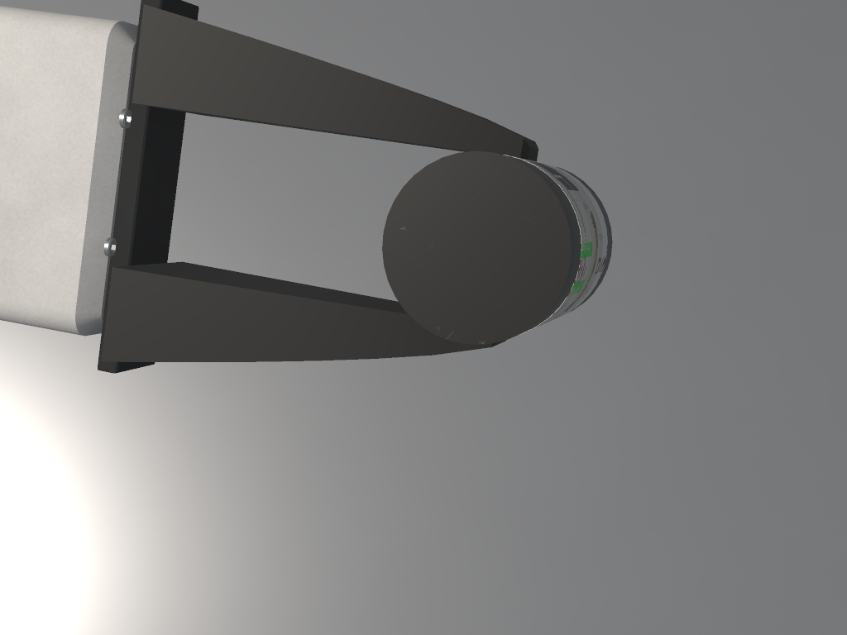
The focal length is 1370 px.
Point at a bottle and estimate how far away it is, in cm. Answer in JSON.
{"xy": [494, 245], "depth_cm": 29.7}
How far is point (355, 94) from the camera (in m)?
0.341
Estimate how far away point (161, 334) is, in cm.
35.4
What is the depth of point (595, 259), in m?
0.331
